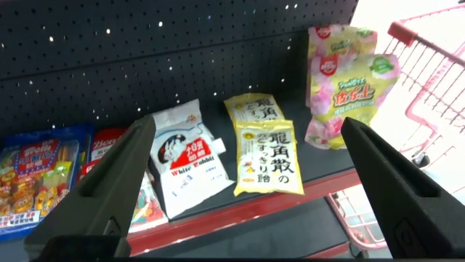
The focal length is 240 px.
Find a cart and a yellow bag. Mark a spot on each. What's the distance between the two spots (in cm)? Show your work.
Cart: at (431, 79), depth ≈ 46.1 cm
Yellow bag: at (269, 170), depth ≈ 47.1 cm
Offset across the image ≈ 36.5 cm
Depth offset = 47.1 - 46.1 = 1.0 cm
Straight-line distance = √(offset across the image² + depth offset²) = √(36.5² + 1.0²) = 36.5 cm
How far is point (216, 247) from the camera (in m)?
0.754
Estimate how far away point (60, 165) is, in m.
0.479
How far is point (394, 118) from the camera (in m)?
0.565
